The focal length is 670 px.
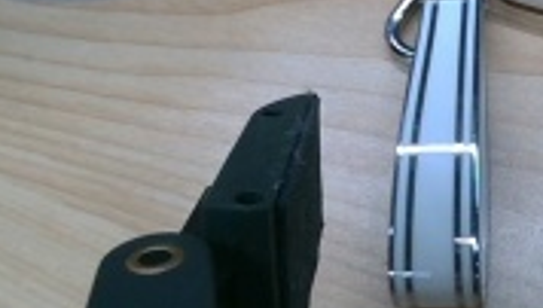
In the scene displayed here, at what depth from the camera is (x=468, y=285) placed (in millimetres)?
118

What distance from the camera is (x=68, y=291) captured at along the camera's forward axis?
15.9cm

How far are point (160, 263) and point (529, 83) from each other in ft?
0.37

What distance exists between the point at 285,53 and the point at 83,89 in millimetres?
55

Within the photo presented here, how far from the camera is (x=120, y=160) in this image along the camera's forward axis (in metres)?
0.17

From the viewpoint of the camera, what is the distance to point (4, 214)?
17.3 centimetres

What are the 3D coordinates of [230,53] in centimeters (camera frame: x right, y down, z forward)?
(-1.0, -2.7, 18.1)

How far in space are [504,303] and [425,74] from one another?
0.05 meters

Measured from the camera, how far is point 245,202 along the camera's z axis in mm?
79

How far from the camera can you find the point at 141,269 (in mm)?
72

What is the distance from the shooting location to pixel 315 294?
0.14 meters

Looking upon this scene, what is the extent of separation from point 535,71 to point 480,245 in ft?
0.19

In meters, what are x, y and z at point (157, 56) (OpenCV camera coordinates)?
(-0.030, -0.027, 0.186)

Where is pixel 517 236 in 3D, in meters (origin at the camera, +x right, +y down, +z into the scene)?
(0.053, 0.018, 0.137)

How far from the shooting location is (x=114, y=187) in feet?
0.56

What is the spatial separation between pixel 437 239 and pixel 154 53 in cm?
10.1

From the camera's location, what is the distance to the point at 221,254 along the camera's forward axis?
77 millimetres
